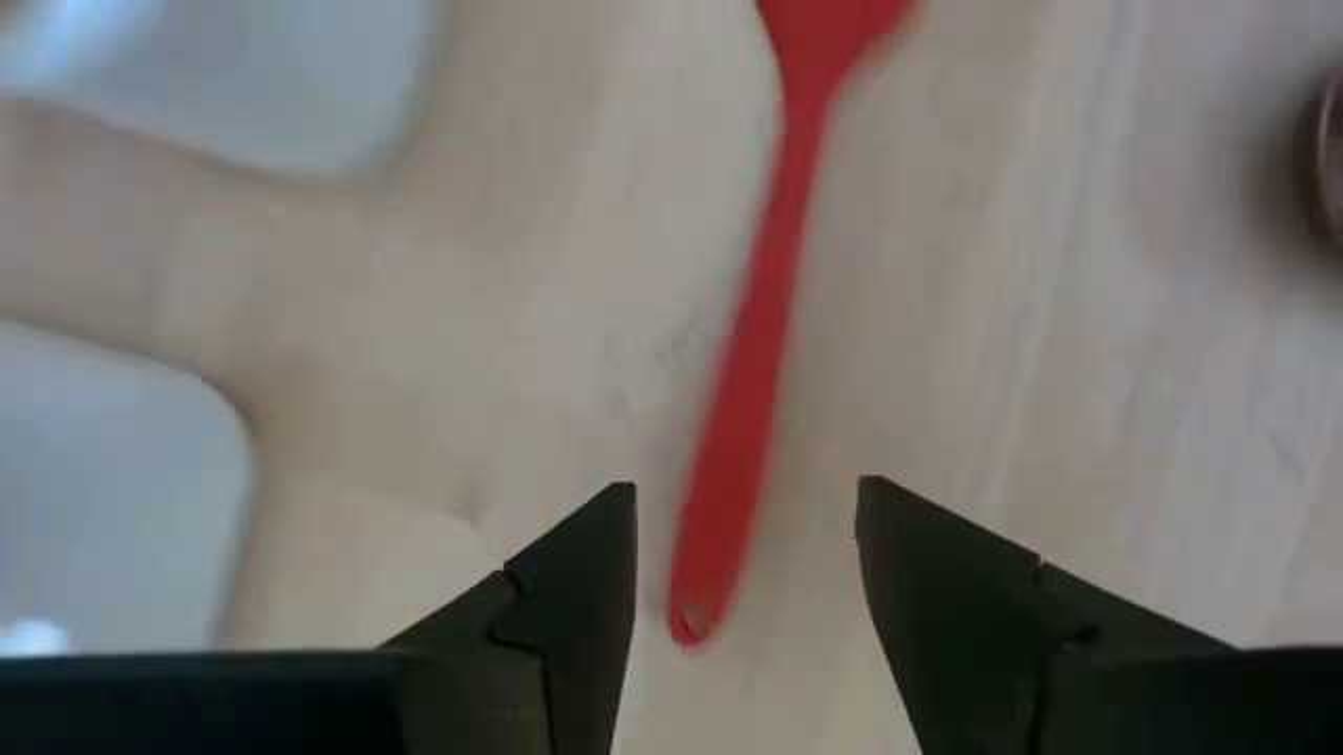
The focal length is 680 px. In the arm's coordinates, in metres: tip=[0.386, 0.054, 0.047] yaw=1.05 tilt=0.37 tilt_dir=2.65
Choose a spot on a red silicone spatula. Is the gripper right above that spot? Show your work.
Red silicone spatula: at (729, 464)
Spot straight below the gripper: (722, 467)
Error right in the picture ≈ 0.002 m
Error up in the picture ≈ 0.001 m
Picture right, in the arm's axes = (cos(yaw), sin(yaw)) = (cos(1.05), sin(1.05)) = (0.498, 0.867)
Picture up, in the arm's axes = (-sin(yaw), cos(yaw)) = (-0.867, 0.498)
Move = error right × picture right + error up × picture up = 0.002 × (0.498, 0.867) + 0.001 × (-0.867, 0.498) = (0.000, 0.002) m
Goal = tip + move = (0.386, 0.054) + (0.000, 0.002) = (0.386, 0.056) m
Distance to move = √(0.000² + 0.002²) = 0.002 m
Lined up (within 0.02 m)? 0.002 < 0.02, so yes
